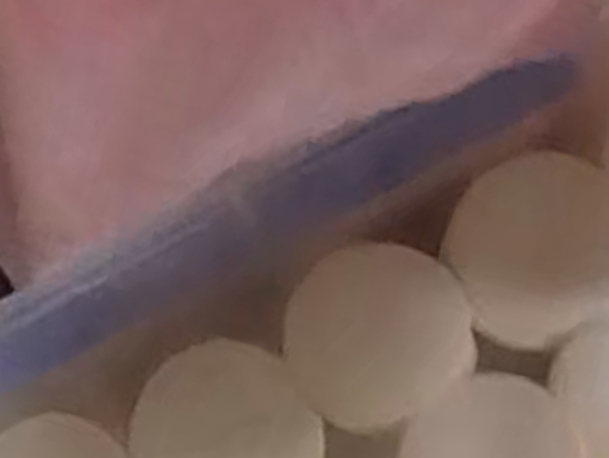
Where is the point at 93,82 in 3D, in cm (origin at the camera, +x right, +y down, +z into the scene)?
(-4.6, -3.2, 28.5)

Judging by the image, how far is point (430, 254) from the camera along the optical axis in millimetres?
450

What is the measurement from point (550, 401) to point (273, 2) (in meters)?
0.216

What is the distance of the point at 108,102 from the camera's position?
11.50 inches

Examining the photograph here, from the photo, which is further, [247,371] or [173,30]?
[247,371]

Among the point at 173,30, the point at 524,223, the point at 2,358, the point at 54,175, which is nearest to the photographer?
the point at 173,30

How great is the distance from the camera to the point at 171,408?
45.2 centimetres

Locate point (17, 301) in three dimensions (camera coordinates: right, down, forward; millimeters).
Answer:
(-88, 23, 395)

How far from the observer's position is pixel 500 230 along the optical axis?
448 mm

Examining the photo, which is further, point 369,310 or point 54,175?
point 369,310

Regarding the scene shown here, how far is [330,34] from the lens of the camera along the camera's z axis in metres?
0.279

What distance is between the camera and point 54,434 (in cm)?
45.0

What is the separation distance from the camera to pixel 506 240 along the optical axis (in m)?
0.446

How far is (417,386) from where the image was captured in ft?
1.445

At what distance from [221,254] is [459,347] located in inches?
3.65

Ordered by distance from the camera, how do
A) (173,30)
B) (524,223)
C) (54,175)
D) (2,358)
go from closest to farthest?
(173,30)
(54,175)
(2,358)
(524,223)

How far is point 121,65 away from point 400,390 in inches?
7.87

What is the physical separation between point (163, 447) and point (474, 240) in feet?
0.444

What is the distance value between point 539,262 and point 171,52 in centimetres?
20.6

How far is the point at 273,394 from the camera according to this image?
1.471ft

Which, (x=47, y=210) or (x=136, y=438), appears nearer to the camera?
(x=47, y=210)

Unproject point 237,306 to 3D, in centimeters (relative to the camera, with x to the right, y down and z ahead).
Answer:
(-2.4, 2.8, 44.8)

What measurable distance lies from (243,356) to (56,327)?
0.245 ft
